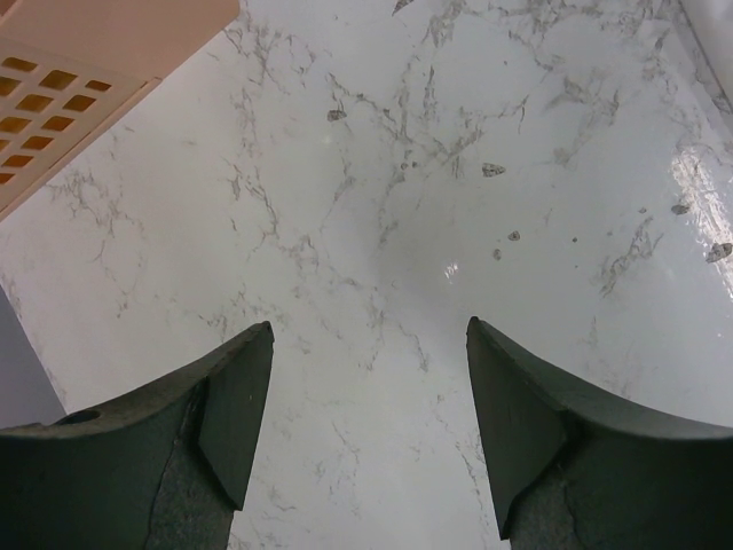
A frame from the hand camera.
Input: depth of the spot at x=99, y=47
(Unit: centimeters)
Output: 21.4
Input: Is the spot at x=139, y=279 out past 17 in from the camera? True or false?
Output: false
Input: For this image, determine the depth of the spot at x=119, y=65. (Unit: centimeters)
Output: 23.4
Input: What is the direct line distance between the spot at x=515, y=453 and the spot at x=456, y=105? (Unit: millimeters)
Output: 169
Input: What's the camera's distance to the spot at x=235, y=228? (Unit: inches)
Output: 10.4
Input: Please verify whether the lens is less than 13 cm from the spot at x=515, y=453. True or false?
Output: true
